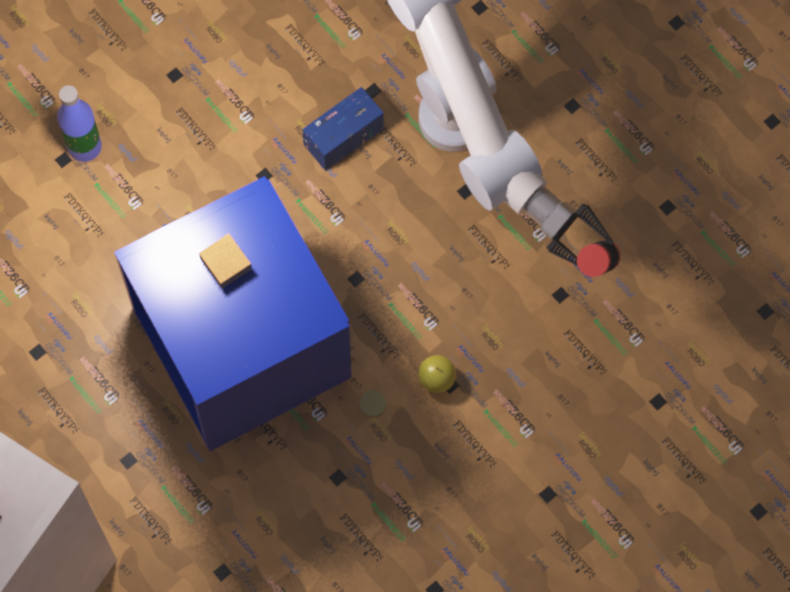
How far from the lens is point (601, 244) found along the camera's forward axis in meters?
3.832

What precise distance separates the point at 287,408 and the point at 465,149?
560mm

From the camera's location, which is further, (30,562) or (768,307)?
(768,307)

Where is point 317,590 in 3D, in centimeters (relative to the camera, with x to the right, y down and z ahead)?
(-12.7, 48.4, 393.5)

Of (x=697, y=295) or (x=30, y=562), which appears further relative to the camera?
(x=697, y=295)

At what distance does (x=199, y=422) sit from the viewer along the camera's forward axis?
387.1cm

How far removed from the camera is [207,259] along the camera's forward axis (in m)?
3.774

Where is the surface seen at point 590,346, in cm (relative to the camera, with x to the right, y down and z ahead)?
(33.1, 8.6, 406.8)

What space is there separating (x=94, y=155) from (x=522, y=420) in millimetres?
875

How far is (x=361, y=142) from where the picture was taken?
417.0cm

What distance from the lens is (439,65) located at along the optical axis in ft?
12.709

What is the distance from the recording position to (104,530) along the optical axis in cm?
396.4

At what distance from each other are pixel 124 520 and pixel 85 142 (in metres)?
0.650

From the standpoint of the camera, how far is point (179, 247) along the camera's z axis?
3809 mm

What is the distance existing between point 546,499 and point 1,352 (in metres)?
0.953

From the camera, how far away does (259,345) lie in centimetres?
375.9

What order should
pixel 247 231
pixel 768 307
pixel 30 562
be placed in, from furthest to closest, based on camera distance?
pixel 768 307, pixel 247 231, pixel 30 562

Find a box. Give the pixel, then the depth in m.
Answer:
(225, 260), 3.773 m
